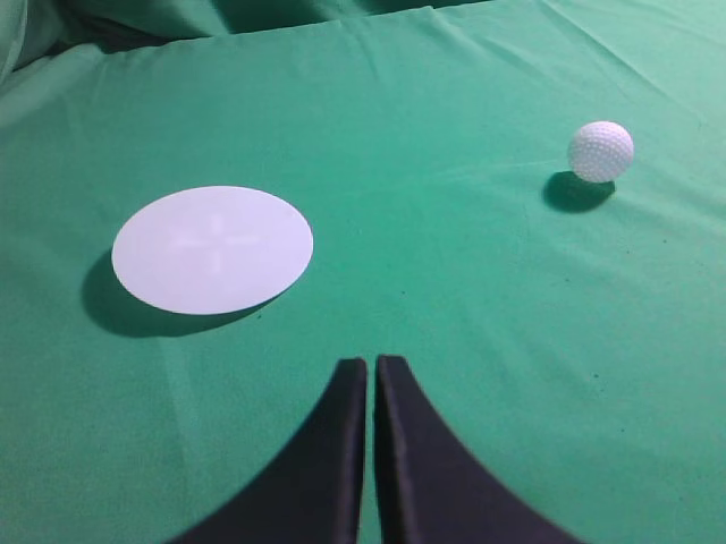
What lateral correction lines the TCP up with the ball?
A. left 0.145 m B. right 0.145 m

B. right 0.145 m

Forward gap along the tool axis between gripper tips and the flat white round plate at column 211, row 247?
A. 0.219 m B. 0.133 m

A. 0.219 m

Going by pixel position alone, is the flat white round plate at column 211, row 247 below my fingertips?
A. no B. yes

A. no

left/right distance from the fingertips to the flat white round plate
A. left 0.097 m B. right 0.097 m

A. left 0.097 m

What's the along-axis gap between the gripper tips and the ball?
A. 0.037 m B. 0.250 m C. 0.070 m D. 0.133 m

B. 0.250 m

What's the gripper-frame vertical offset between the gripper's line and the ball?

up 0.006 m

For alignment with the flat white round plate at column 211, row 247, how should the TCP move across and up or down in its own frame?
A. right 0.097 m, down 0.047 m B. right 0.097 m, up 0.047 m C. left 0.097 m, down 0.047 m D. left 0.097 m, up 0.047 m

C. left 0.097 m, down 0.047 m

